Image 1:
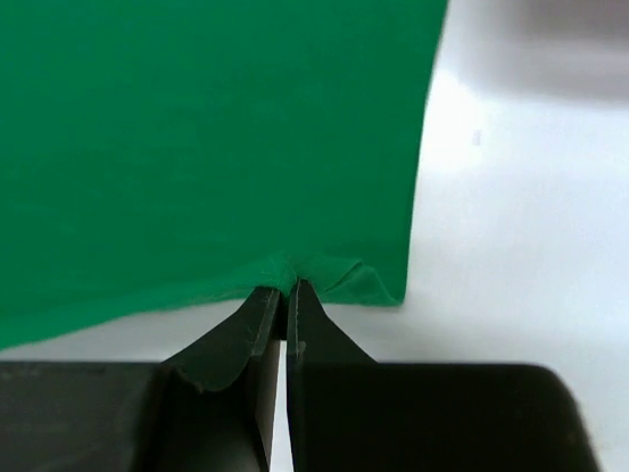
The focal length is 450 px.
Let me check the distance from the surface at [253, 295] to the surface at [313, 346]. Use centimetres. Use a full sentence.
Measured point to point, the surface at [253, 295] and the surface at [313, 346] are 4 cm apart.
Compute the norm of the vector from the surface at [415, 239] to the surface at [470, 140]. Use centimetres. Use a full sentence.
The segment joining the surface at [415, 239] and the surface at [470, 140] has a length of 6 cm.
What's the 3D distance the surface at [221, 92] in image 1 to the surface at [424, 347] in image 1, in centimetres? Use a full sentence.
As the crow flies, the surface at [221, 92] in image 1 to the surface at [424, 347] in image 1 is 20 cm.
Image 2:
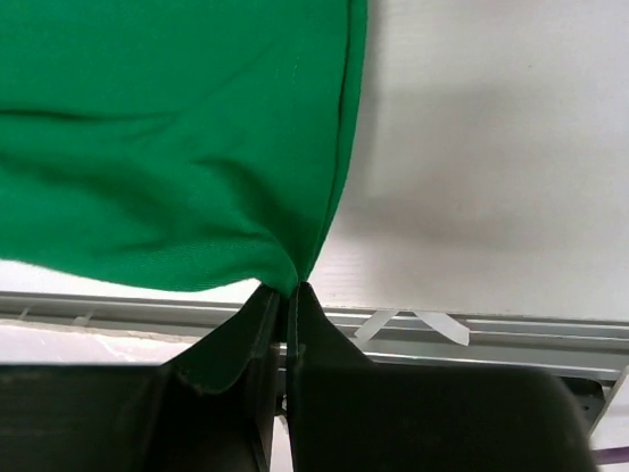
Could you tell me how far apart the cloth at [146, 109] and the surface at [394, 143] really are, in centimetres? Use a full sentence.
Going straight from the cloth at [146, 109] to the surface at [394, 143] covers 9 cm.
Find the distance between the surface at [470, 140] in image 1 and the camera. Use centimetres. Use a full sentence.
The surface at [470, 140] in image 1 sits 26 cm from the camera.
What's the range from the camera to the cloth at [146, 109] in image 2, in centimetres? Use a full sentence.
The depth at the cloth at [146, 109] in image 2 is 16 cm.
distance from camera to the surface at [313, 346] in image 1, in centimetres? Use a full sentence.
The distance between the lens and the surface at [313, 346] in image 1 is 9 cm.
